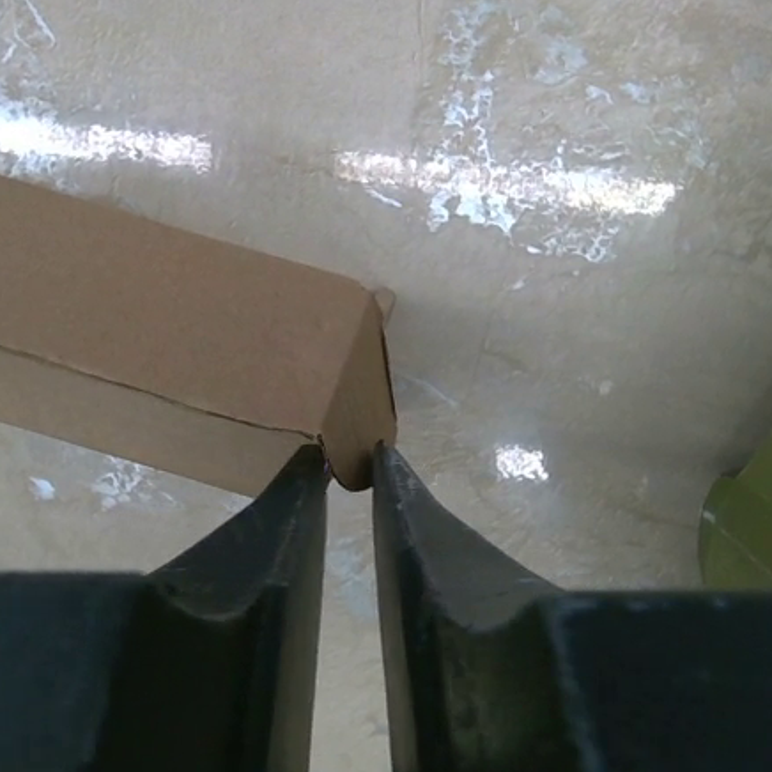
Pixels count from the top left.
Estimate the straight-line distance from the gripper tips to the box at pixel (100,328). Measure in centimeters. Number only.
5.7

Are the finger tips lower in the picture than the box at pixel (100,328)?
yes

